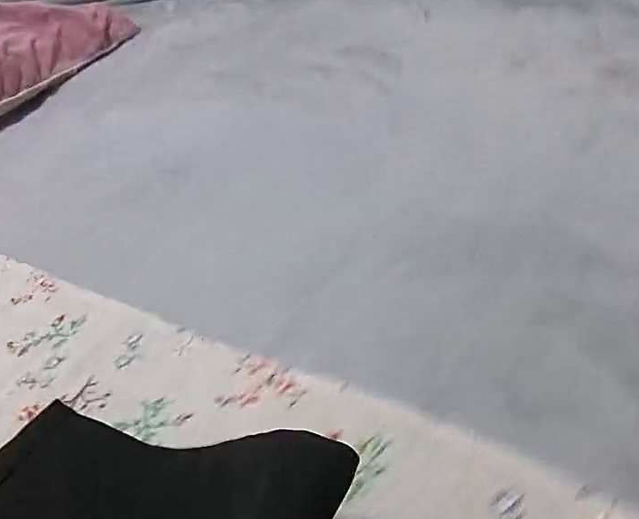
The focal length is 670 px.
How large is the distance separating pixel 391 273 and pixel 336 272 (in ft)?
0.090

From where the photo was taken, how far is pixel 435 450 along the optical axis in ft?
0.705

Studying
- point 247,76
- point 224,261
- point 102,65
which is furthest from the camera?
point 102,65

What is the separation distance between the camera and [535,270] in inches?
10.88

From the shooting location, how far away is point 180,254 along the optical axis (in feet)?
1.211

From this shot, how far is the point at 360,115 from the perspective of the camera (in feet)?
1.475

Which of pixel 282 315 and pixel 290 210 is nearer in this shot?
pixel 282 315

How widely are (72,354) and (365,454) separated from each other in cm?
17.5

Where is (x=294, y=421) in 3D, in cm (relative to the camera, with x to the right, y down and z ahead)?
(-0.9, 6.0, 24.2)

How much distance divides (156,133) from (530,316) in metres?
0.368

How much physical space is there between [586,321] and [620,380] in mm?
32

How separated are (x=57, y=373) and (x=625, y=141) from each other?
0.321m

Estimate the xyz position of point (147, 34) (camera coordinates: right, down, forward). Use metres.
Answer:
(-0.215, -0.302, 0.828)

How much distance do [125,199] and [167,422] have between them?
23.1 centimetres

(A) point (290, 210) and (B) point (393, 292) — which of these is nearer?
(B) point (393, 292)

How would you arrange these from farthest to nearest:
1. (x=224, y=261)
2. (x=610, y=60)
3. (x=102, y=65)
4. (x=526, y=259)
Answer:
1. (x=102, y=65)
2. (x=610, y=60)
3. (x=224, y=261)
4. (x=526, y=259)

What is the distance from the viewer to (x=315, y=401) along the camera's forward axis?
9.79 inches

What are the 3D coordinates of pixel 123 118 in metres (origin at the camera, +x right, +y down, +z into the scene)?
(-0.175, -0.135, 0.592)

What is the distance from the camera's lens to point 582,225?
29.2 cm

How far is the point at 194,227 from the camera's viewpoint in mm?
389

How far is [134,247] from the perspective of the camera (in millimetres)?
391

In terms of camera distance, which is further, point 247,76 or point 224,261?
point 247,76

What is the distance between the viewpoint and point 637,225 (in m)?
0.281
